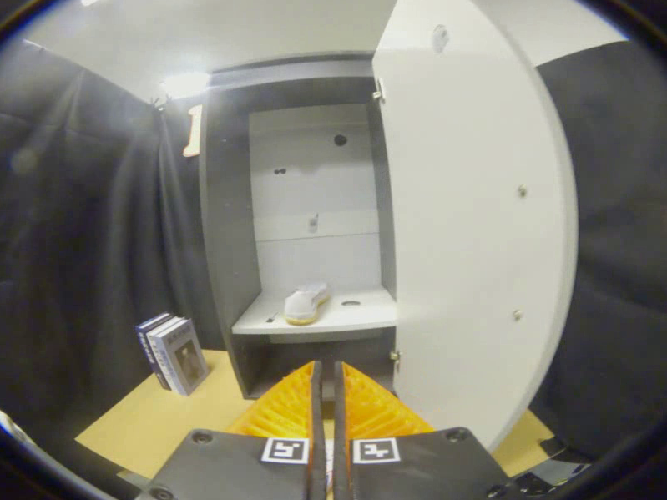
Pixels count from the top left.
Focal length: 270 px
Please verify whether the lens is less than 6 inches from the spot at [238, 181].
no
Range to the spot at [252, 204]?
approx. 10.4 inches
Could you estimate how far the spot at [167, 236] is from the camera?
approx. 13.1 inches
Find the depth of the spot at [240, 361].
approx. 7.3 inches
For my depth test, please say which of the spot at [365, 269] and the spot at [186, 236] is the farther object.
the spot at [186, 236]
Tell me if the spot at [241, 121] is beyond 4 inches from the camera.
yes
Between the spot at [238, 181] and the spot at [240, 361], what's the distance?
approx. 6.9 inches
